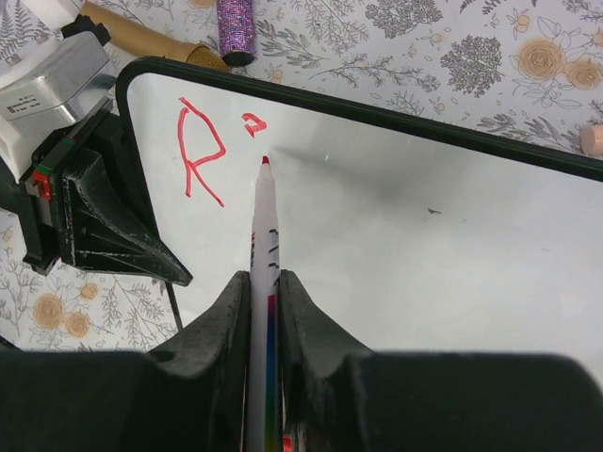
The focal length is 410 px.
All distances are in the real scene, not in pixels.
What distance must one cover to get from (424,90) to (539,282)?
0.270m

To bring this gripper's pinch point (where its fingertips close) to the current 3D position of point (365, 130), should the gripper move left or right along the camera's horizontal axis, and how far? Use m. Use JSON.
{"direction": "right", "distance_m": 0.038}

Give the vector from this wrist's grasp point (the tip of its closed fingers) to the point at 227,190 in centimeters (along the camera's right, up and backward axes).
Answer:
(-2.5, 3.9, -6.3)

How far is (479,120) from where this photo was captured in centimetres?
40.9

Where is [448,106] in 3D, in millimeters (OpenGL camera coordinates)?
(143, 117, -413)

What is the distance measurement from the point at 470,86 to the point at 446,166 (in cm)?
29.1

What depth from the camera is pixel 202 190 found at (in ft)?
0.712

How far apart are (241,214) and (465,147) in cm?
11.6

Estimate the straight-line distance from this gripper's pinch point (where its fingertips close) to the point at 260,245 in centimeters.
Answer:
1.6

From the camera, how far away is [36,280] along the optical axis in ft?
1.447

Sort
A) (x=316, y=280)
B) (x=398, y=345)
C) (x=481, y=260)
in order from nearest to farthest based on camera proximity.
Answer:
(x=481, y=260) < (x=316, y=280) < (x=398, y=345)

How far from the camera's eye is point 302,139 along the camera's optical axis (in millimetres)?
176

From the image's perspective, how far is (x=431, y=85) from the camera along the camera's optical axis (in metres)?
0.417

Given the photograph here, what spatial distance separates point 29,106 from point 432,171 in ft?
0.557

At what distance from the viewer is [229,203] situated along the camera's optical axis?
219 millimetres

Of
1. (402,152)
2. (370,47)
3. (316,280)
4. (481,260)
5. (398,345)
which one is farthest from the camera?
(370,47)

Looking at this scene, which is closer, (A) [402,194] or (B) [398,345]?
(A) [402,194]

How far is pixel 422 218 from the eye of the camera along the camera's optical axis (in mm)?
190

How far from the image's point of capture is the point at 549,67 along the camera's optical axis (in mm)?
407

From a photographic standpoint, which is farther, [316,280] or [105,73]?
[316,280]

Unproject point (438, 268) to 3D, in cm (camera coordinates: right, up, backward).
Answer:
(6.9, -2.2, -21.3)

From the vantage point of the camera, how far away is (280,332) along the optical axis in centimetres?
10.6

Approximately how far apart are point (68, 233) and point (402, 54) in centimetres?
35.7

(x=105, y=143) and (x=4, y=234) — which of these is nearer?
(x=105, y=143)

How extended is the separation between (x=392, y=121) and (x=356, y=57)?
0.302 meters

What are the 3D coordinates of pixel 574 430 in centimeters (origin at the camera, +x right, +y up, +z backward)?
(2.0, -1.5, -3.1)

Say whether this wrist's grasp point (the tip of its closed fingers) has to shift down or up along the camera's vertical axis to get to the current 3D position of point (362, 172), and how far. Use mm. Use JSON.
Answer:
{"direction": "up", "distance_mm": 43}
